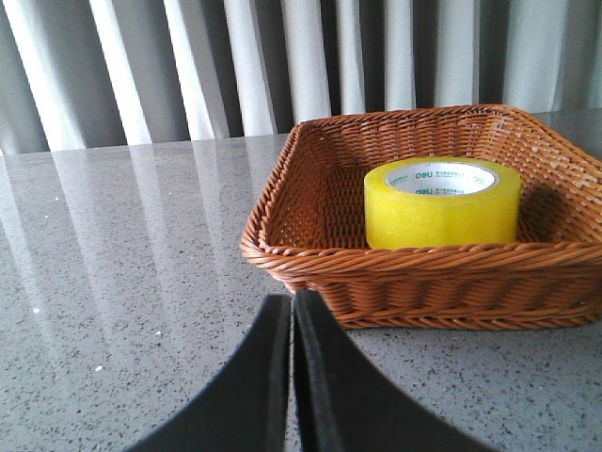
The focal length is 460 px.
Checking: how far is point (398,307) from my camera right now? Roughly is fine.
Approximately 27 cm.
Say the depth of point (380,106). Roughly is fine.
Approximately 76 cm.
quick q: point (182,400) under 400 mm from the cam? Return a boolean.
True
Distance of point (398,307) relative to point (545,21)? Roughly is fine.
Approximately 58 cm.
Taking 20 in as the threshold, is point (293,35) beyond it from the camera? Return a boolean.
True
